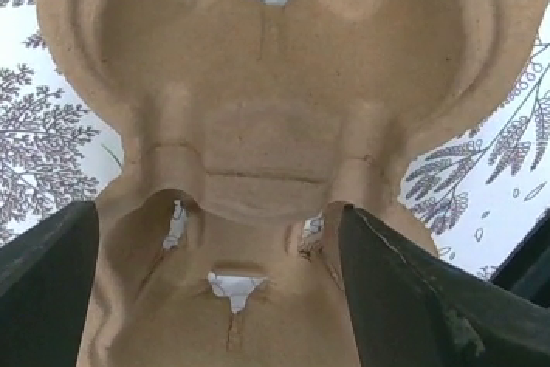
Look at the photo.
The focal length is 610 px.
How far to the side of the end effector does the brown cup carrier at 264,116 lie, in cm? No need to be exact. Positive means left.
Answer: -1
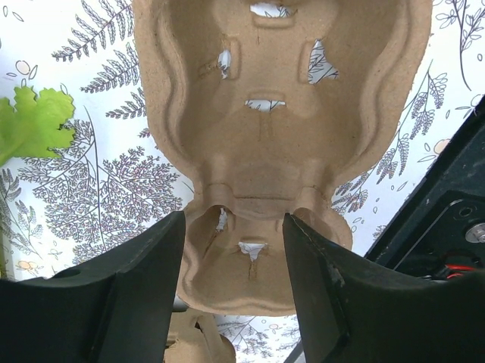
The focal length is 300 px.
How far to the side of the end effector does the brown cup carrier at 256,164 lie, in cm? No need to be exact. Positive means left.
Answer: -1
